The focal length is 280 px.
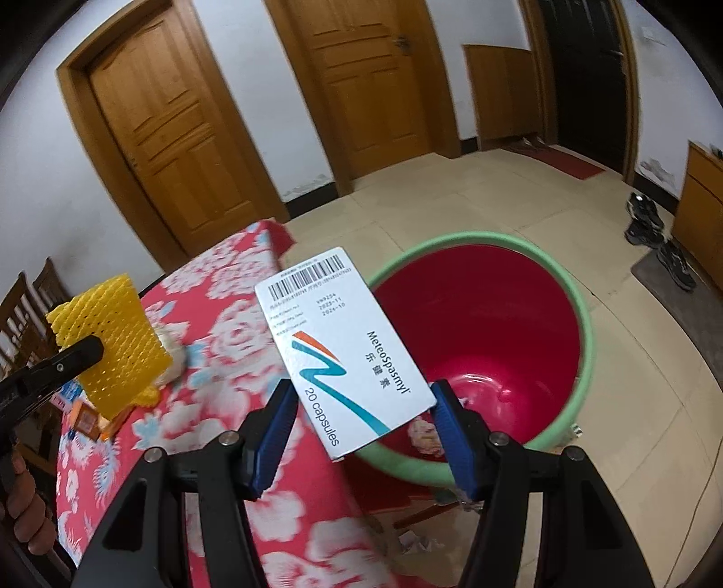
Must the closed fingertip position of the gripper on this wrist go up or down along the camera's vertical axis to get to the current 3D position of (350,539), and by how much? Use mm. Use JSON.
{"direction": "down", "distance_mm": 86}

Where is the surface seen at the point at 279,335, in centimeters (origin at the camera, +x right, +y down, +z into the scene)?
(-3.6, 0.9, 11.7)

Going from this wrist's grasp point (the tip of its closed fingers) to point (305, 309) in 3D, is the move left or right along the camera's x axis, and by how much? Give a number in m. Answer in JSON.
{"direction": "left", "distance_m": 0.026}

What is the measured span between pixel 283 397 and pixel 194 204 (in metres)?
2.07

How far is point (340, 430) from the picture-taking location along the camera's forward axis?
101 mm

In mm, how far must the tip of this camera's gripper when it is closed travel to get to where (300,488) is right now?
81

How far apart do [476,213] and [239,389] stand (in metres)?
1.33

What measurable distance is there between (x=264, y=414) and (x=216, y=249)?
424mm

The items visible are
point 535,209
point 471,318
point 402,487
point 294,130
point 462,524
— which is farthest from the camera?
point 294,130

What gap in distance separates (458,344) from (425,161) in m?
1.87

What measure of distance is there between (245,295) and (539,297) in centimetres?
32.4

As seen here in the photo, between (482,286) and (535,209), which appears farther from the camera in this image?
(535,209)

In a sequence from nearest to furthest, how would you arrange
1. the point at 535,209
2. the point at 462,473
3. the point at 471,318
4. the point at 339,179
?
the point at 462,473 < the point at 471,318 < the point at 535,209 < the point at 339,179

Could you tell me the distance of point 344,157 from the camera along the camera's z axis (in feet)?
5.46

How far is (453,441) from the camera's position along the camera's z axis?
0.08 meters

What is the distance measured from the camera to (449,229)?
118.6 cm

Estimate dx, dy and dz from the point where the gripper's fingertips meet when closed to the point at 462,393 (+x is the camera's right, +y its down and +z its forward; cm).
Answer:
(15.7, 8.8, 28.0)

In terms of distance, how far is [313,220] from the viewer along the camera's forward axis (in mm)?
1605

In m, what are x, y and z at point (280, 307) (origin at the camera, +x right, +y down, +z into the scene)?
(-0.037, -0.003, 0.122)

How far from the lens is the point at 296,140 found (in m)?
1.38

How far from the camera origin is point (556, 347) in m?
0.24

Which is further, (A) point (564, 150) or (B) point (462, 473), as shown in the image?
(A) point (564, 150)

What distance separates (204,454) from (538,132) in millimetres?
2771

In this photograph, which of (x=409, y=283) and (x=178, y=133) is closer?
(x=409, y=283)

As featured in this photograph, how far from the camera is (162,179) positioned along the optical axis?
4.551ft

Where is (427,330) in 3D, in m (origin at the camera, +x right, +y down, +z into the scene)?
(0.089, 0.022, 0.374)

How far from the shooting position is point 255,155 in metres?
1.35
